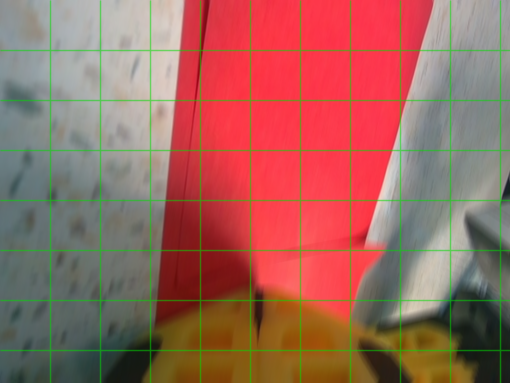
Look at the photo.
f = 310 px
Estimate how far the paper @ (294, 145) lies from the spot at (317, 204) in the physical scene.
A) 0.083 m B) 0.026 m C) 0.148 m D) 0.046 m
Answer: B
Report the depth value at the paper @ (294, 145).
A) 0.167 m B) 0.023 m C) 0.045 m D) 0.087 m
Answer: D
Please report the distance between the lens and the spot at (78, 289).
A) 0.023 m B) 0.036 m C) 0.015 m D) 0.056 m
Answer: D
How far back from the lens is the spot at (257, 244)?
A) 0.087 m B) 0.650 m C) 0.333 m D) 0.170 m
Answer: A
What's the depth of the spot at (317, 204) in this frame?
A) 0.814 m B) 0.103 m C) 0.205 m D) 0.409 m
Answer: B
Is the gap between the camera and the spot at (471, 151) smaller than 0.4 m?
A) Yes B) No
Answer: A
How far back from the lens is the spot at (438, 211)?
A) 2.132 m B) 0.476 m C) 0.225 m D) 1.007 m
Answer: C
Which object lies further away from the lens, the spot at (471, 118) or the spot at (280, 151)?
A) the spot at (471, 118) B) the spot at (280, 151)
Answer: A
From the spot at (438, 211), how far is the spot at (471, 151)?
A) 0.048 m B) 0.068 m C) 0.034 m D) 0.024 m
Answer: B
